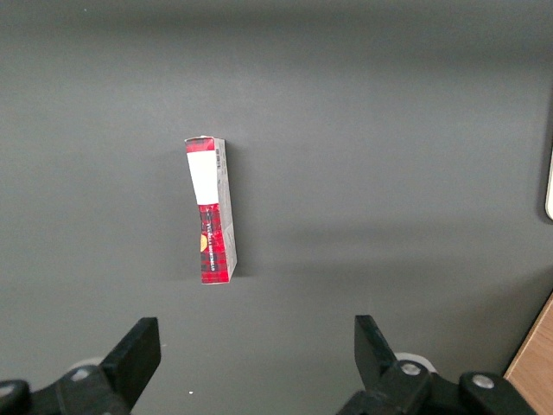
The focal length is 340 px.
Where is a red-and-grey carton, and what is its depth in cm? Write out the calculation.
Position in the image: (212, 211)
Endpoints: (204, 136), (220, 282)
Size in the image = sqrt((220 - 204)**2 + (282 - 136)**2) = 147 px
Real size ~ 21.0 cm
Depth = focal length * real size / size in the image = 340 * 21.0 / 147 = 48.6 cm
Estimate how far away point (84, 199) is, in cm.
54.3
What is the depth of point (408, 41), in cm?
49.5
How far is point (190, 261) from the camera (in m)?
0.568
